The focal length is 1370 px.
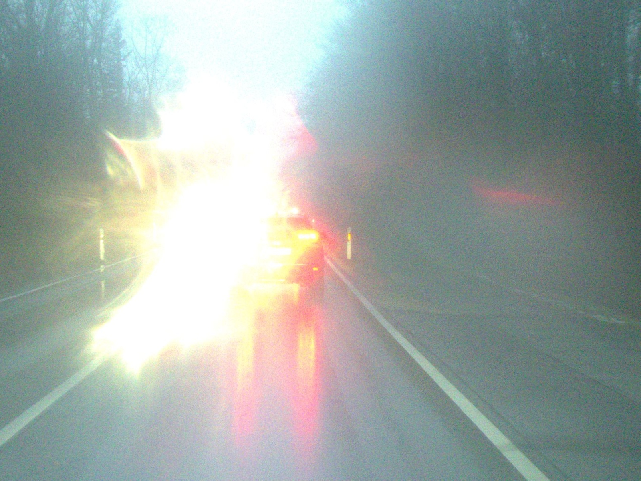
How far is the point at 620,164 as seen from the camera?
43787 mm

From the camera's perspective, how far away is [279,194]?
24041 mm

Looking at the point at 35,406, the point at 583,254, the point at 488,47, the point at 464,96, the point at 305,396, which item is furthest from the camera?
the point at 464,96

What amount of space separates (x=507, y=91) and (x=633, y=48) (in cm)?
1974

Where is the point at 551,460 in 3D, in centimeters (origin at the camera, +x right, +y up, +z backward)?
(141, -134, -844)

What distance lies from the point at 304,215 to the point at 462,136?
3871cm

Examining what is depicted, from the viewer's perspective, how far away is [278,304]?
78.8 feet

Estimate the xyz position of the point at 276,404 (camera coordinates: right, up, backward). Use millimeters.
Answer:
(-766, -2830, -23806)

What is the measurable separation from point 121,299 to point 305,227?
878 inches

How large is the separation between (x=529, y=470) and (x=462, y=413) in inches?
107

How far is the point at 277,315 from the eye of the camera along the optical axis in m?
24.2

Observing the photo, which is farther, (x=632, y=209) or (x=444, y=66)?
(x=444, y=66)

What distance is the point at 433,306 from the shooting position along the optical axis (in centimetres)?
2362

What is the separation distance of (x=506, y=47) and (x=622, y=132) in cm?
1599

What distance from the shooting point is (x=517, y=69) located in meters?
54.1

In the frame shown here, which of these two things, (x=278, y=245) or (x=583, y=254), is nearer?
(x=278, y=245)

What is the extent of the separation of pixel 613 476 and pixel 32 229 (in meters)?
54.8

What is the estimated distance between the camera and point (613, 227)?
128 feet

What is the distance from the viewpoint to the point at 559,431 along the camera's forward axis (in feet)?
32.3

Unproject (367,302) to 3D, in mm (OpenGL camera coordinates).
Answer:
(830, -1065, -24010)

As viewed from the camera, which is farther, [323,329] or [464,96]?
[464,96]

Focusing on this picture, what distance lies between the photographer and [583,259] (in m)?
43.0

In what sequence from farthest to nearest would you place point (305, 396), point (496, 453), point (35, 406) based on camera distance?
point (305, 396) → point (35, 406) → point (496, 453)
